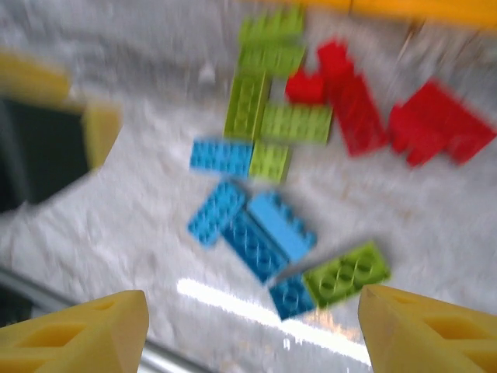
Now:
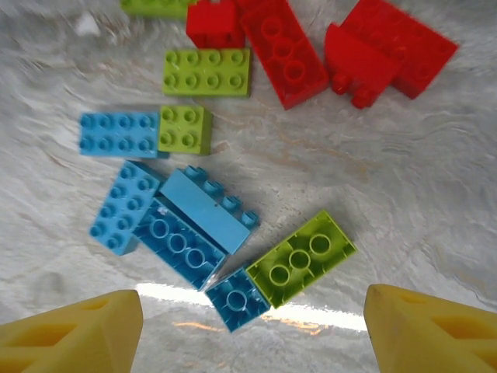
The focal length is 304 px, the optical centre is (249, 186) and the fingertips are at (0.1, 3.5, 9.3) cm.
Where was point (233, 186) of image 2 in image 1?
[301, 212]
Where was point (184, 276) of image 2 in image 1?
[252, 273]
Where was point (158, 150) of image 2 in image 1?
[248, 174]
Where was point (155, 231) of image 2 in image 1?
[236, 235]
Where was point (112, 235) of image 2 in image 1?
[202, 232]
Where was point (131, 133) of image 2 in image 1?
[230, 158]
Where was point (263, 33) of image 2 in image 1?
[343, 102]
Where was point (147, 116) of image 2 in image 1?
[244, 147]
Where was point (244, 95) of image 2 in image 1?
[323, 144]
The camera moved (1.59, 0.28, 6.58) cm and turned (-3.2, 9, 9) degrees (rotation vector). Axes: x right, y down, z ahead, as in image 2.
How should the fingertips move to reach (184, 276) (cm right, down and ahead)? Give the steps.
Same point in image 1: (252, 273)
Lens distortion: small
Corrected for the turn = (252, 273) rotated by (3.2, -9, -9) degrees = (217, 258)
Parallax in x = 217 - 184 = 33 px
Pixels from centre = 217 - 249 = -32 px
Depth = (focal length * move right - pixels from centre * move ahead) / parallax = (304 * 1.59 - (-32) * 6.58) / 33 = (483.36 - (-210.56)) / 33 = 693.92 / 33 = 21.0 cm
Right of the camera = (x - centre x) * depth / focal length = (184 - 249) * 21.0 / 304 = -4.5 cm
Down from the camera = (y - centre y) * depth / focal length = (276 - 186) * 21.0 / 304 = 6.2 cm
Offset = (right, down, depth) - fingertips = (-4.5, 6.2, 21.0) - (0.1, 3.5, 9.3) = (-4.6, 2.7, 11.7) cm
If I closed now, would that point be between the fingertips? no
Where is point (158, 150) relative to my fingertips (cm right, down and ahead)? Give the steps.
Same point in image 1: (248, 174)
Lens distortion: small
Corrected for the turn = (248, 174) rotated by (3.2, -9, -9) degrees = (197, 161)
Parallax in x = 197 - 158 = 39 px
Pixels from centre = 197 - 249 = -52 px
Depth = (focal length * move right - pixels from centre * move ahead) / parallax = (304 * 1.59 - (-52) * 6.58) / 39 = (483.36 - (-342.16)) / 39 = 825.52 / 39 = 21.2 cm
Right of the camera = (x - centre x) * depth / focal length = (158 - 249) * 21.2 / 304 = -6.3 cm
Down from the camera = (y - centre y) * depth / focal length = (150 - 186) * 21.2 / 304 = -2.5 cm
Offset = (right, down, depth) - fingertips = (-6.3, -2.5, 21.2) - (0.1, 3.5, 9.3) = (-6.4, -6.0, 11.9) cm
If I closed now, would that point be between the fingertips? no
